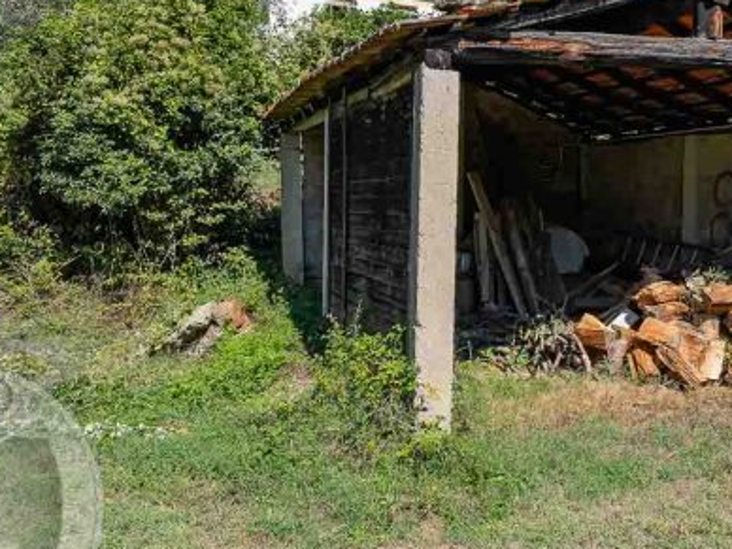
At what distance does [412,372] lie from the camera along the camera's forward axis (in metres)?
4.95

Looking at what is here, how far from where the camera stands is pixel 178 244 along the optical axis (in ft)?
32.9

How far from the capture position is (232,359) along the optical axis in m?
7.03

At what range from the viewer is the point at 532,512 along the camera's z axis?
4014mm

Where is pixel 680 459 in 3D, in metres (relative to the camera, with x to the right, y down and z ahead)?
(2.05, 1.22, 4.45)

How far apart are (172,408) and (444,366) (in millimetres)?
2151

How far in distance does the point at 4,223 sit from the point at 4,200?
566 mm

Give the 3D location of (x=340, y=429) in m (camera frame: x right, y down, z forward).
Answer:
(-0.11, 0.98, 4.94)

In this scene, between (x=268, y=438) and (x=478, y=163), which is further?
(x=478, y=163)

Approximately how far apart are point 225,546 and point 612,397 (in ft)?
10.4

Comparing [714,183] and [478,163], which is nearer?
[714,183]

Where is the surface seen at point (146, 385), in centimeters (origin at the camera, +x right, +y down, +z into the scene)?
(-166, 86, 656)

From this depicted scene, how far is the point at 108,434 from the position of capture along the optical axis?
5.55 metres

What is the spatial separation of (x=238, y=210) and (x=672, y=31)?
22.0 ft

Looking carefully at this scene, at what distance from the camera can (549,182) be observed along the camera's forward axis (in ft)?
37.0

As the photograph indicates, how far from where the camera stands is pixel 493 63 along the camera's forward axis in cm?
482

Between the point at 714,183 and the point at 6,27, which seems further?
the point at 6,27

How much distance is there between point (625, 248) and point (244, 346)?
5314mm

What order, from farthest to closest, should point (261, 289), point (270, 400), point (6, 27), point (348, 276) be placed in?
point (6, 27) > point (261, 289) > point (348, 276) > point (270, 400)

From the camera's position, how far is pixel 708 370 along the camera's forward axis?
5.74 metres

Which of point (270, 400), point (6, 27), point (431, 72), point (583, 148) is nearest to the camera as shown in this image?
point (431, 72)

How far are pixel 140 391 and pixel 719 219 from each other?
21.2ft

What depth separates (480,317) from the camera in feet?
25.4
